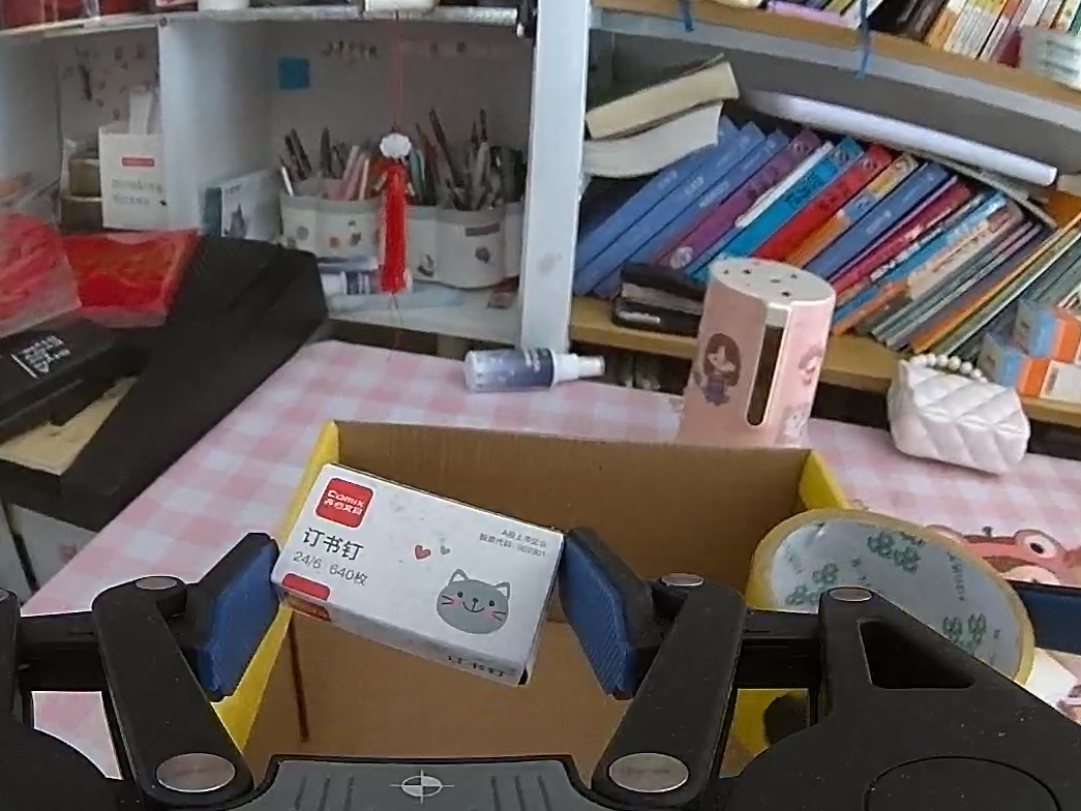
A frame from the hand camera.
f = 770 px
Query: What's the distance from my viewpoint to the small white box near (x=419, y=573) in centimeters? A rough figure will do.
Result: 13
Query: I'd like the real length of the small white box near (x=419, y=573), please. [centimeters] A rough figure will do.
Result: 5
